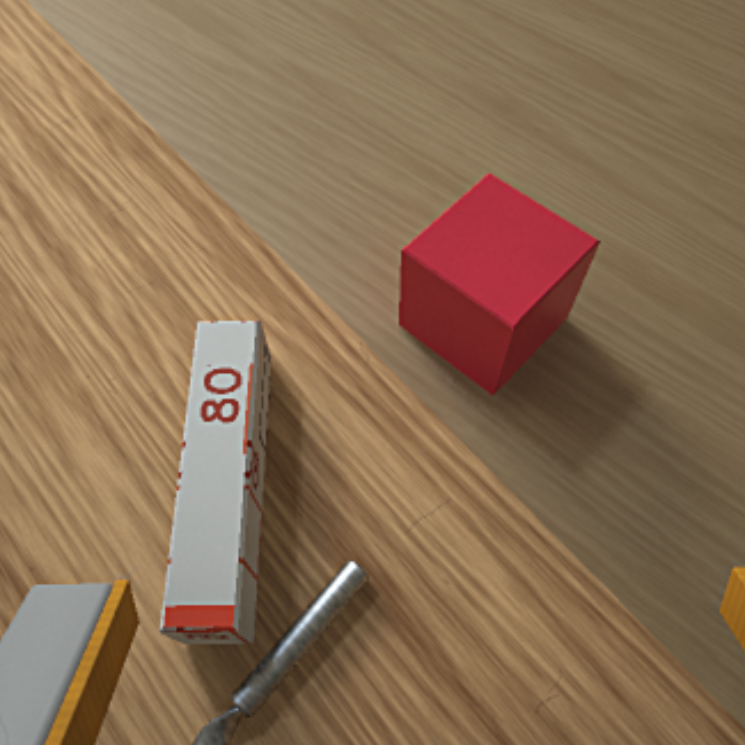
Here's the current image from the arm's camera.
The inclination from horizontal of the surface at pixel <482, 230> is 0°.
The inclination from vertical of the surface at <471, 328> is 0°.
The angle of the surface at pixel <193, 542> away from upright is 90°.
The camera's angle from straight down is 29°.
